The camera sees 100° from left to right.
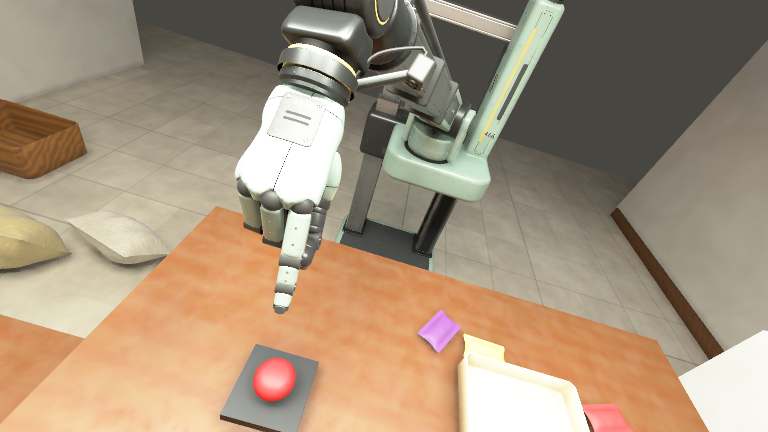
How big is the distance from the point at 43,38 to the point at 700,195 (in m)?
4.534

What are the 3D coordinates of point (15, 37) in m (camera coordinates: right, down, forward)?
(-2.205, -1.068, 1.938)

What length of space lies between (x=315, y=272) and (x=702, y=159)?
118.23 inches

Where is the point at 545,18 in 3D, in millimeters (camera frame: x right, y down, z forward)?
(424, -519, 851)

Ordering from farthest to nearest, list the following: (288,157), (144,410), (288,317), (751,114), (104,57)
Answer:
1. (104,57)
2. (751,114)
3. (288,317)
4. (144,410)
5. (288,157)

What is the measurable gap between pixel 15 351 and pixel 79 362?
36.5 centimetres

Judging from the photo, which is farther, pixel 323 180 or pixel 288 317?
pixel 288 317

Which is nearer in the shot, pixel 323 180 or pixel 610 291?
pixel 323 180

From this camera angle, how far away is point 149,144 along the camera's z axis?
6.800 ft

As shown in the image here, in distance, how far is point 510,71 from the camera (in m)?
0.938

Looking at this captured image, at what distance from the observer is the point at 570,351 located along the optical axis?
73.0 cm

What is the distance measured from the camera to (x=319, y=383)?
1.770 feet

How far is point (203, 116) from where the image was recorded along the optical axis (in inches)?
98.46

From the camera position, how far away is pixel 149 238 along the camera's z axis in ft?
4.541

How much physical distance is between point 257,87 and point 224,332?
10.298ft

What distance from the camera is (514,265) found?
210.6 cm

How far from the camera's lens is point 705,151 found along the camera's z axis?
2345 millimetres

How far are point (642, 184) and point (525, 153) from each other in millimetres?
1179

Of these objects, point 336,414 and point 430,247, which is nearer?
point 336,414

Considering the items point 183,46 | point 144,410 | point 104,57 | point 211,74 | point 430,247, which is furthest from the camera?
point 183,46

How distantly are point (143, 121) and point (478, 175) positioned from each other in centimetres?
237.7

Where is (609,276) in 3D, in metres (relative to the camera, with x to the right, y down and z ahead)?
(1.595, 0.428, 2.291)

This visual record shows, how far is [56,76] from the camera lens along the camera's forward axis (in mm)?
2226
